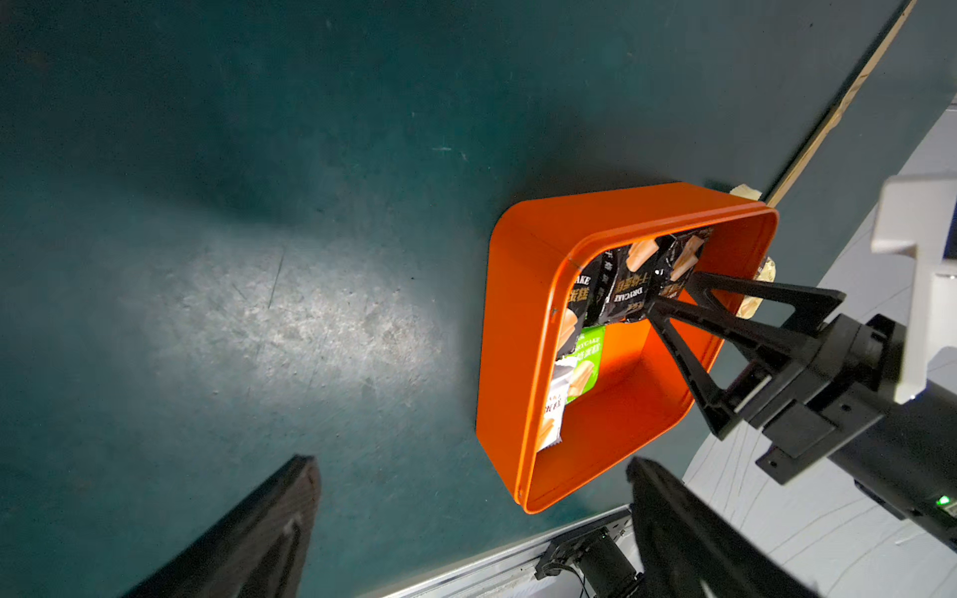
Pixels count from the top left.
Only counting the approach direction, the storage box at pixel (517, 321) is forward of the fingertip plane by 0.081 metres.
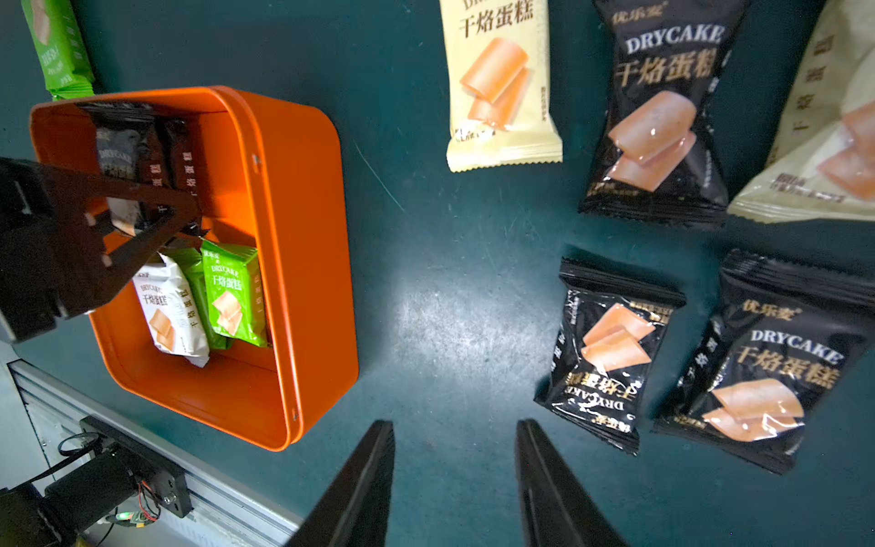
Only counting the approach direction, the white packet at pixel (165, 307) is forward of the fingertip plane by 0.129 metres.
